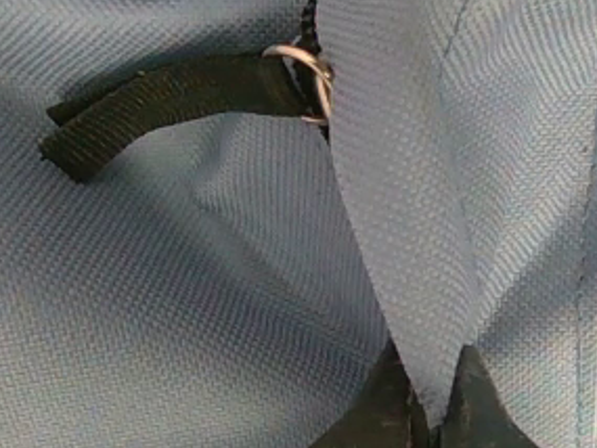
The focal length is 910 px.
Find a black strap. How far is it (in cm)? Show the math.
Location: (212, 84)
Edges: (40, 148), (287, 75)
Size in the image = sqrt((287 - 40)^2 + (148 - 75)^2) = 258 px
True size ≈ 3.8 cm
Distance = focal length * true size / size in the image = 910 * 3.8 / 258 = 13.4 cm
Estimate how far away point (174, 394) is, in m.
0.141
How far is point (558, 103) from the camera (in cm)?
14.1
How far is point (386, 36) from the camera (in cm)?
12.5
